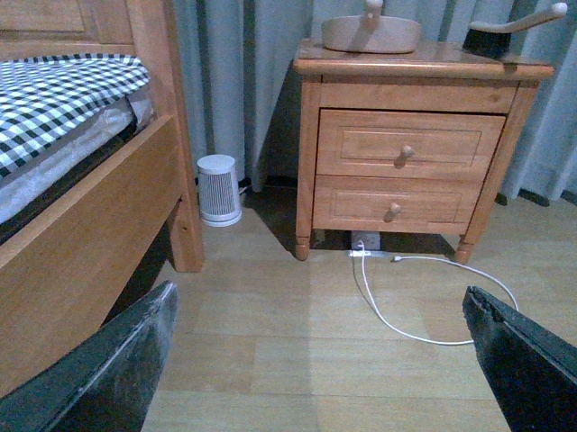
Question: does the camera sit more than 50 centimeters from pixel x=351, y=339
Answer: yes

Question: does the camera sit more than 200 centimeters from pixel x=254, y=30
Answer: no

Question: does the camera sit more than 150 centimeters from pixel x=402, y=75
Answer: no

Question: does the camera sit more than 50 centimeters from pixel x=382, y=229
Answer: yes

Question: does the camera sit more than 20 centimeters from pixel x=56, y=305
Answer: yes

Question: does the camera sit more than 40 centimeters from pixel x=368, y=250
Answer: yes

